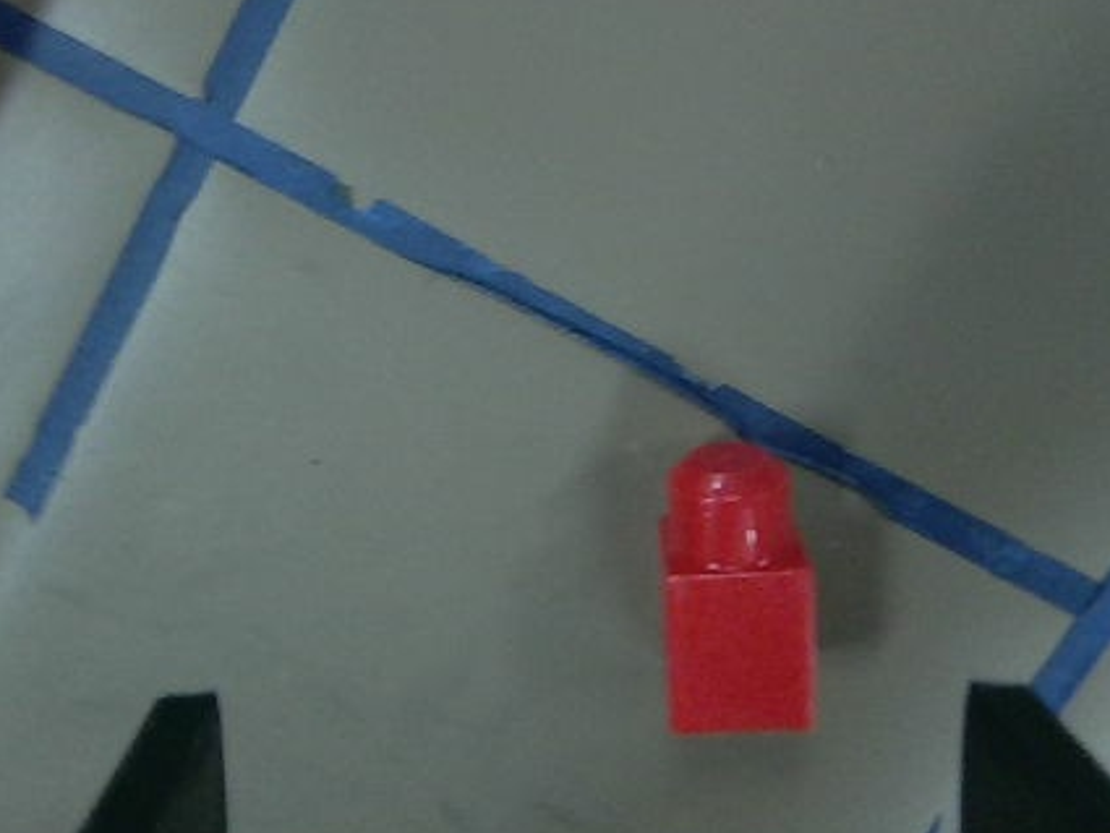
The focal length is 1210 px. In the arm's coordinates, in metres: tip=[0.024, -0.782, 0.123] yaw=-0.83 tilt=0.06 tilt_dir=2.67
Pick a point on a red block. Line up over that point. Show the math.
Red block: at (737, 567)
Spot straight below the gripper: (576, 459)
Error right in the picture ≈ 0.033 m
Error up in the picture ≈ -0.015 m
Picture right, in the arm's axes = (cos(yaw), sin(yaw)) = (cos(-0.83), sin(-0.83)) = (0.675, -0.738)
Picture up, in the arm's axes = (-sin(yaw), cos(yaw)) = (0.738, 0.675)
Move = error right * picture right + error up * picture up = 0.033 * (0.675, -0.738) + (-0.015) * (0.738, 0.675) = (0.011, -0.034) m
Target = tip + move = (0.024, -0.782) + (0.011, -0.034) = (0.035, -0.816) m
Distance to move = sqrt(0.011^2 + (-0.034)^2) = 0.036 m
Lined up to begin with (within 0.02 m)? 0.036 >= 0.02, so no
